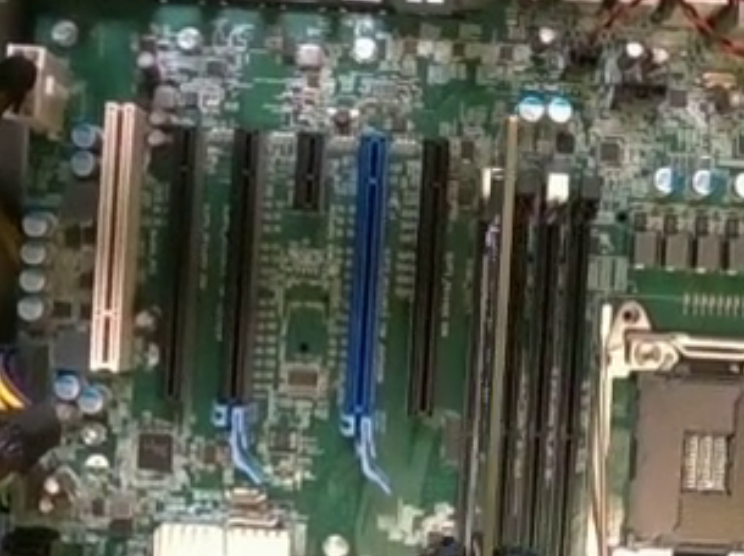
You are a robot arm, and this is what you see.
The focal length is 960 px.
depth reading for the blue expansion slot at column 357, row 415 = 30.4 centimeters
